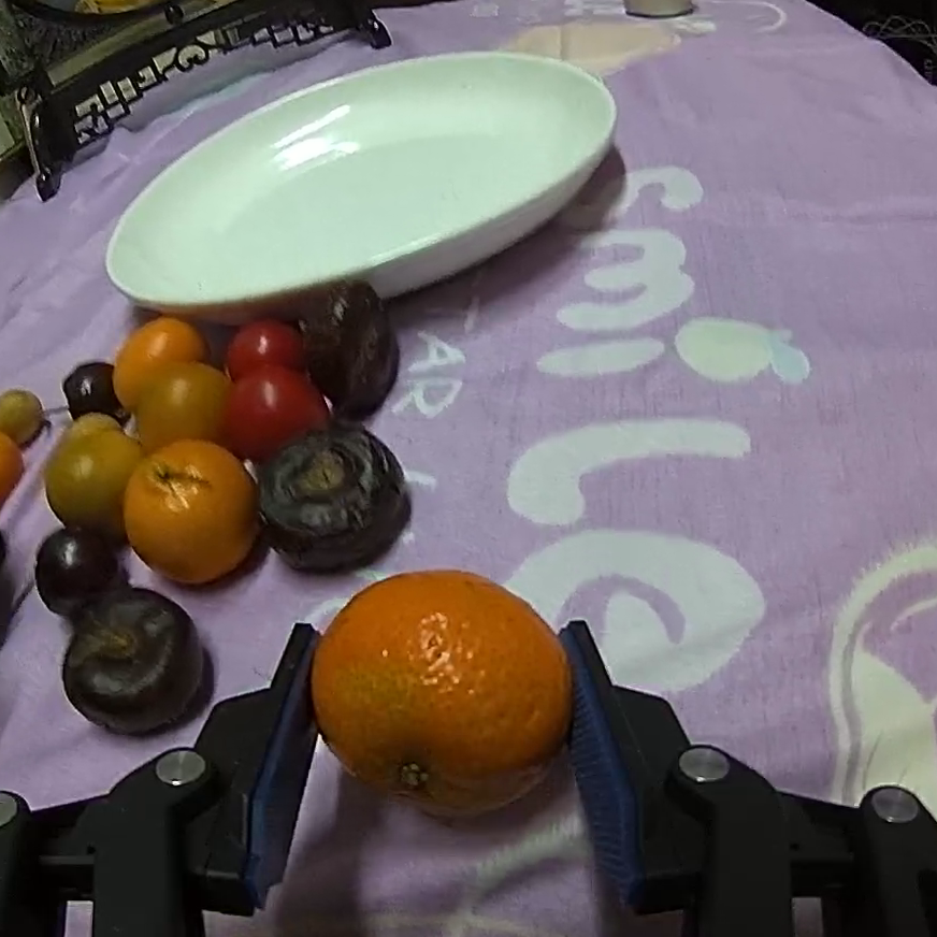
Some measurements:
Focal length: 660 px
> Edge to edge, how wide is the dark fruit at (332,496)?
In reality, the dark fruit at (332,496) is 0.039 meters wide.
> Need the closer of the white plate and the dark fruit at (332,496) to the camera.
Weighing the white plate against the dark fruit at (332,496) for camera distance, the nearer is the dark fruit.
